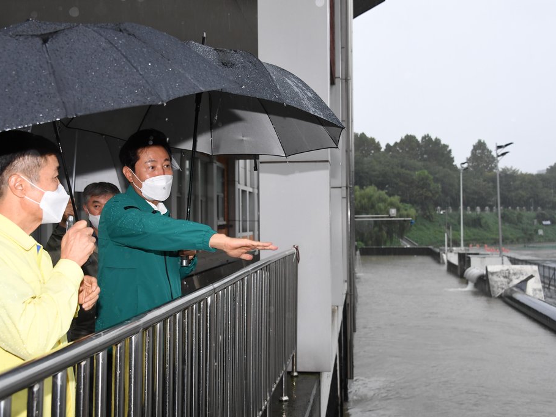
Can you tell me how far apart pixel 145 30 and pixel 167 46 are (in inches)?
3.7

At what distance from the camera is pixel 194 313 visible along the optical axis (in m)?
2.20

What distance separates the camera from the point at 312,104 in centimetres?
317

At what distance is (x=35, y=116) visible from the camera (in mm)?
1626

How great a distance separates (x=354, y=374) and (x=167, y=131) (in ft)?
32.2

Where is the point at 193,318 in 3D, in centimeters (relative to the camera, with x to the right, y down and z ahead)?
(-30, 39, 220)

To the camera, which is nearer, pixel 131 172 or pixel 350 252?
pixel 131 172

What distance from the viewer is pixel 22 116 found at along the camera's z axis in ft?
5.25

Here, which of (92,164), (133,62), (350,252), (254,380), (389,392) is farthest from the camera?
(350,252)

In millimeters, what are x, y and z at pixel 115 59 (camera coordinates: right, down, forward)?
(-512, -472, 1951)

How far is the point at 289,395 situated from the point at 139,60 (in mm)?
3228

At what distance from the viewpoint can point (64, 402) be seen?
130 cm

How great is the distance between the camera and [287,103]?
9.38ft

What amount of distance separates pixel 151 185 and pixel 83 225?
1007 millimetres

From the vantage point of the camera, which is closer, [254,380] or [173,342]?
[173,342]

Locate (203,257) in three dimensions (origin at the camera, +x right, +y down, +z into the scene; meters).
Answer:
(-1.78, 1.17, 14.76)

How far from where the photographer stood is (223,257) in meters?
17.4

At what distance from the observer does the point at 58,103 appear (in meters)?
1.71

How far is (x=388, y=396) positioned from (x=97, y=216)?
7961mm

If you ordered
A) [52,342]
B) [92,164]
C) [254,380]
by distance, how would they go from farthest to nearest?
[92,164]
[254,380]
[52,342]

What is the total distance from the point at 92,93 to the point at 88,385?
0.86 metres

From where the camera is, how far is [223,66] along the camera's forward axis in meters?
2.82

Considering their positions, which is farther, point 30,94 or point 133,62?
point 133,62
